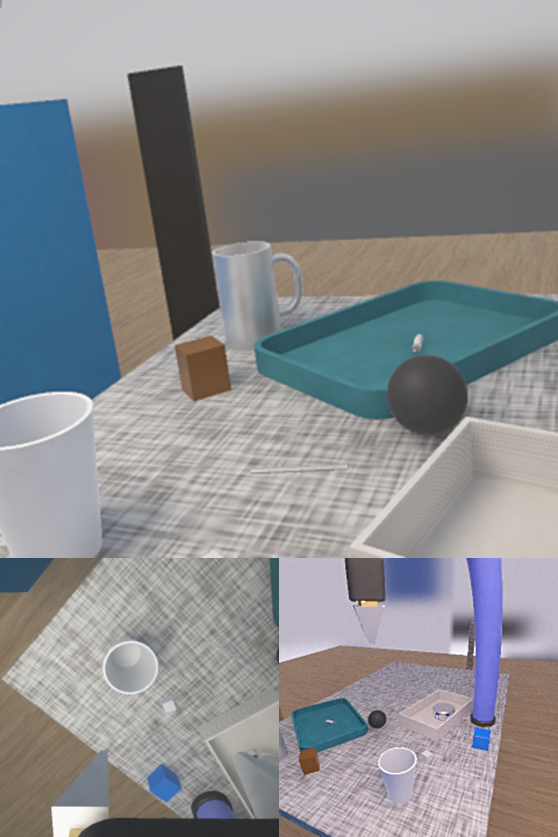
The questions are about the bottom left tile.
**Report the depth value at the tray @ (261,734).**
around 22.8 inches

**Compare the cube @ (168,704) with the spot at pixel (68,756): which one is closer to the camera?**
the cube @ (168,704)

**The spot at pixel (66,616) and the spot at pixel (0,561): how much farther off is the second one?**
around 9.3 inches

**From the camera, how far is the spot at pixel (6,684)?**
around 51.8 inches

**From this vantage point, how far off is the cup @ (129,667)?**
around 19.1 inches

**Quick one: depth of the spot at pixel (270,752)?**
around 22.7 inches

